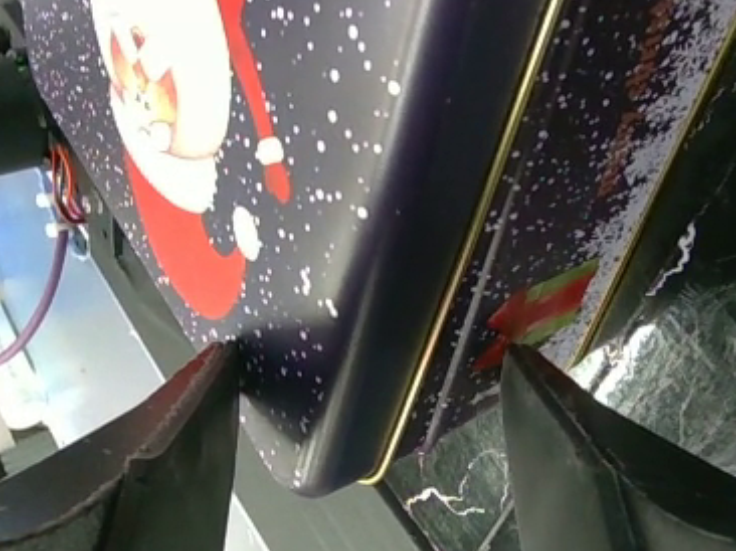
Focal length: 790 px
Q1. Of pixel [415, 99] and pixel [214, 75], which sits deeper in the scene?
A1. Pixel [214, 75].

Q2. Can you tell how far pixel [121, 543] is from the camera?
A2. Approx. 7.6 cm.

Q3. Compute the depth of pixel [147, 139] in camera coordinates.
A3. Approx. 15.9 cm.

